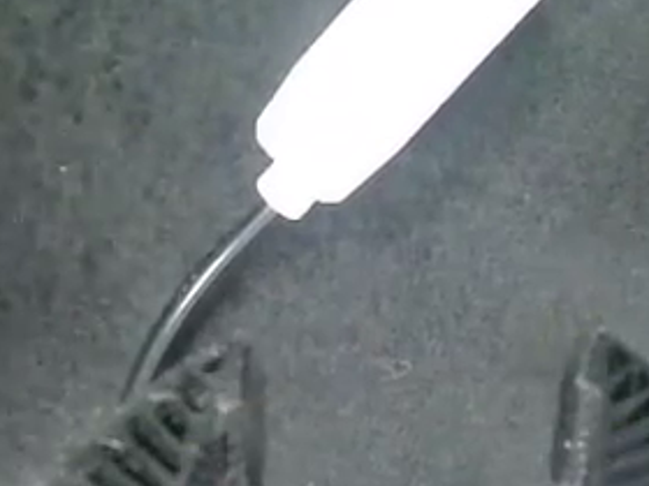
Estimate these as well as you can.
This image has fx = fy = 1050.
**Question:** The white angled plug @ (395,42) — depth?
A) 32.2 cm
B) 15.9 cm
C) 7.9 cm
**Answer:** B

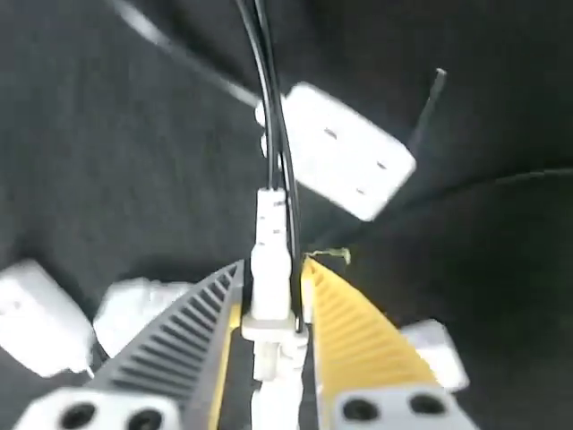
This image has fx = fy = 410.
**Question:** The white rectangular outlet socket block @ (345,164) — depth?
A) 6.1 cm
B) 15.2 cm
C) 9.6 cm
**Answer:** B

